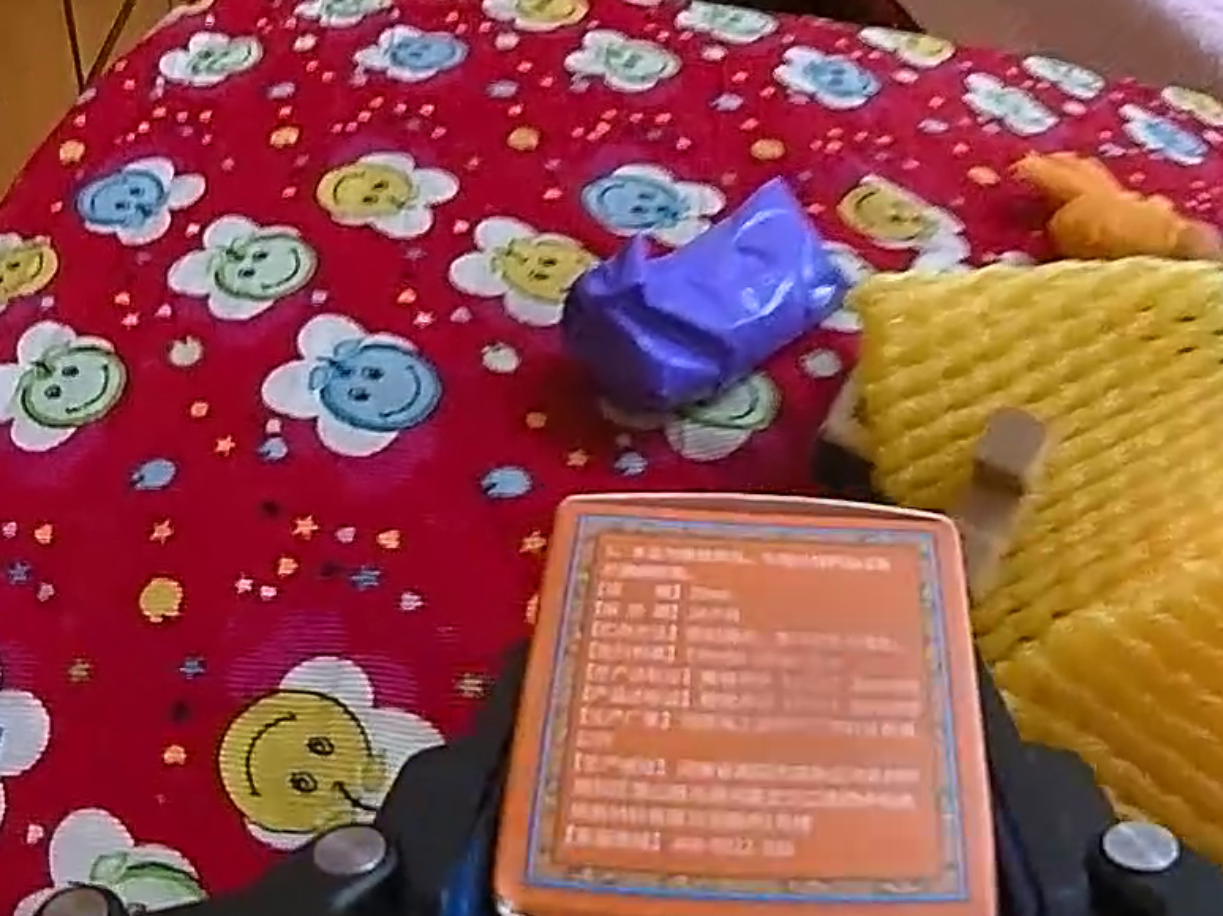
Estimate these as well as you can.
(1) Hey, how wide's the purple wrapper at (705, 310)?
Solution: 3.2 centimeters
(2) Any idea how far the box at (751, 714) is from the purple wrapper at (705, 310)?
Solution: 12.6 centimeters
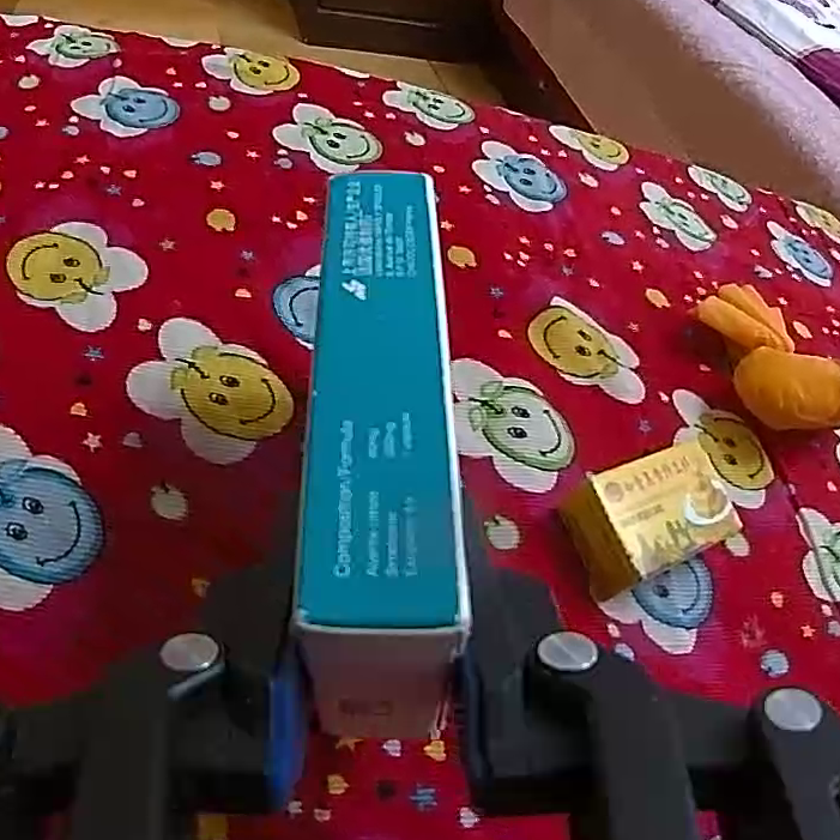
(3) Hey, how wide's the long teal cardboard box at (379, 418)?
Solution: 1.8 centimeters
